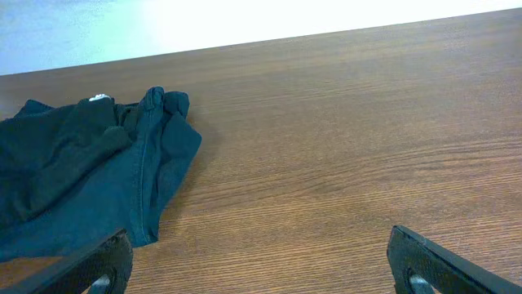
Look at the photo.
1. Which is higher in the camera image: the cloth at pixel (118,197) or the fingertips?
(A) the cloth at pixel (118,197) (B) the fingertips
A
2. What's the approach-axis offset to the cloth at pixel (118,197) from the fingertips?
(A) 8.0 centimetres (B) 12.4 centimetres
B
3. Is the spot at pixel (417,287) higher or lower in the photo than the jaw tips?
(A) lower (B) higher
A
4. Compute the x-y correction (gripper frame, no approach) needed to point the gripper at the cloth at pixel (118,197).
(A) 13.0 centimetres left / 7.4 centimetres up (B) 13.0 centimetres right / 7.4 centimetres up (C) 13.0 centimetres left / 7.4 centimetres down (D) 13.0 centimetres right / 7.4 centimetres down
C
